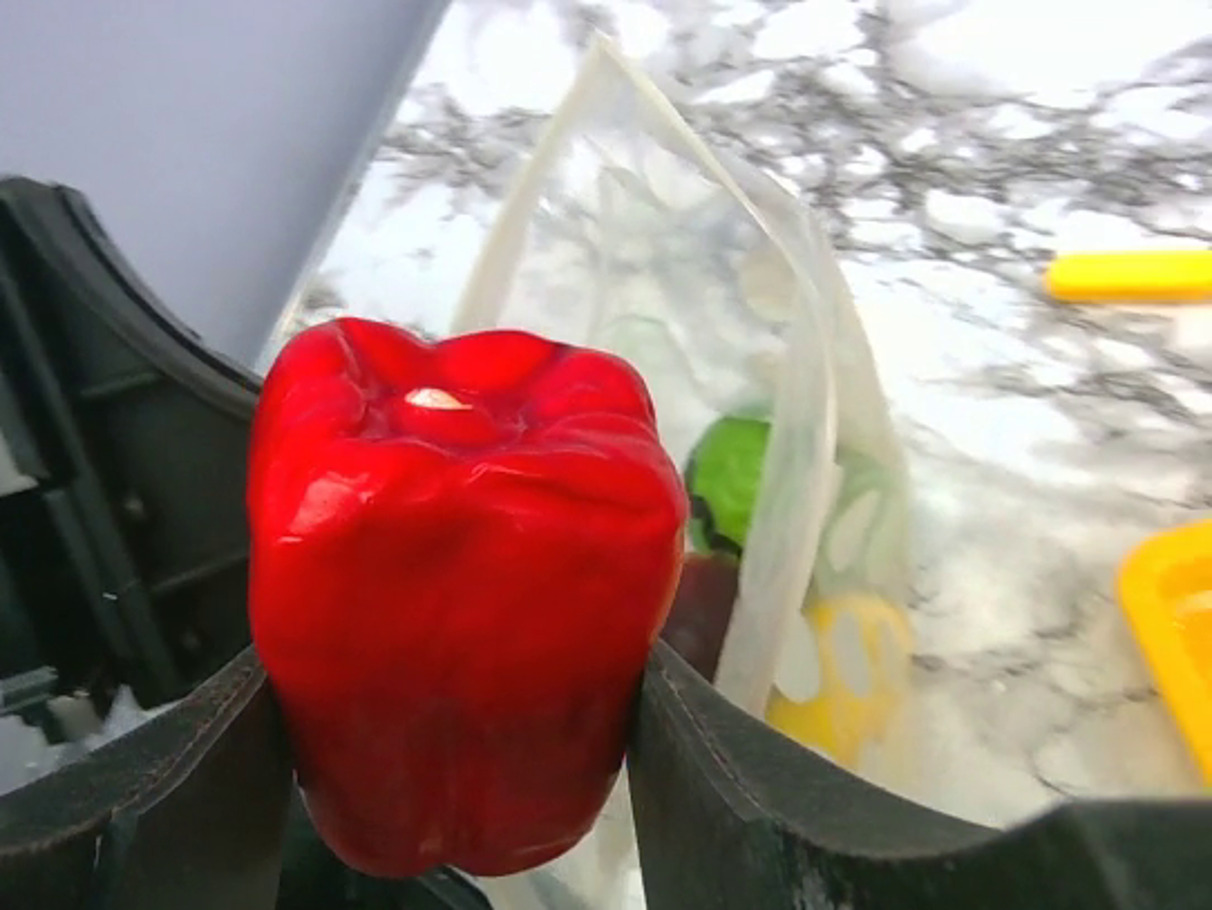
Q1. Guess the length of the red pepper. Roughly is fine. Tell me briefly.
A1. Probably 8 centimeters.

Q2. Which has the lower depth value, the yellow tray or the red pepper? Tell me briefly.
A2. The red pepper.

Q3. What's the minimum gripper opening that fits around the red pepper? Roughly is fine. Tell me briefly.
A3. 6 centimeters, roughly.

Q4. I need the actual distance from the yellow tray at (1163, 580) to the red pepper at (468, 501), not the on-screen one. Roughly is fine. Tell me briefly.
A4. Estimated: 28 centimeters.

